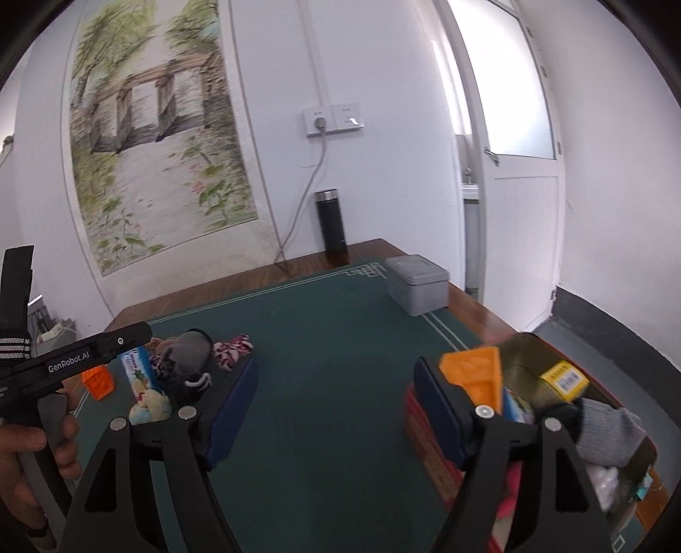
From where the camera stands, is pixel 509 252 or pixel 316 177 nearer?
pixel 316 177

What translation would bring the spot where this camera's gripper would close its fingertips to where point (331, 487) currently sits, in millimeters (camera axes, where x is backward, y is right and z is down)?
(-66, -4, 148)

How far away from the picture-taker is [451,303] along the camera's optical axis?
0.43 m

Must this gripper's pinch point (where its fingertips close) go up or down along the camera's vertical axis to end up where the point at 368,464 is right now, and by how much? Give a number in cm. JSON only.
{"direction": "down", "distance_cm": 13.3}

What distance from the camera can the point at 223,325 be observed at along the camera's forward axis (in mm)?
510

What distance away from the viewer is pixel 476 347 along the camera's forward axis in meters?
0.32

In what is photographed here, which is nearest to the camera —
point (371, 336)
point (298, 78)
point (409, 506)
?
point (409, 506)

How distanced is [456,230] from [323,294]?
64.9 centimetres

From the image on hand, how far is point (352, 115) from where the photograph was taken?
25.82 inches

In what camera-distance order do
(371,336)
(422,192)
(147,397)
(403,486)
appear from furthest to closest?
(422,192)
(371,336)
(147,397)
(403,486)

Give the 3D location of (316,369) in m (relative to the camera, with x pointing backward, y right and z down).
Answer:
(-0.352, -0.027, 0.111)

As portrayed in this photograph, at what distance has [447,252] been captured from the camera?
93.7 centimetres

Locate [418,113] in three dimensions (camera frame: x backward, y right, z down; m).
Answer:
(-0.702, 0.280, -0.595)

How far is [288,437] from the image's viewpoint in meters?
0.26

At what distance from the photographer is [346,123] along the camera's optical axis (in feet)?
2.18

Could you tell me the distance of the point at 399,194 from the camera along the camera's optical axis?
0.81 meters

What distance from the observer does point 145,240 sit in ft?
2.25

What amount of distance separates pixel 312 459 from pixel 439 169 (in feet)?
3.01

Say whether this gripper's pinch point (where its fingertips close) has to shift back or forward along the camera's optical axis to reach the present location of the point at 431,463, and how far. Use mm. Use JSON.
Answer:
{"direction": "forward", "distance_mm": 51}

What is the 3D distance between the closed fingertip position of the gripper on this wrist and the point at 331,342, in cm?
27.6

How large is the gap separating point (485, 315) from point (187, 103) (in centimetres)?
95.1

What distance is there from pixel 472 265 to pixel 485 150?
1.577 feet

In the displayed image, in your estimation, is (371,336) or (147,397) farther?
(371,336)

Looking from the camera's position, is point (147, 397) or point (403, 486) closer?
point (403, 486)

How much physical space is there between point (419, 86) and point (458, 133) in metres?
0.23

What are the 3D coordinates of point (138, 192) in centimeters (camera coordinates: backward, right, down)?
(-62.0, -63.4, -31.3)

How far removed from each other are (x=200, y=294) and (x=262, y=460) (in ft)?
1.97
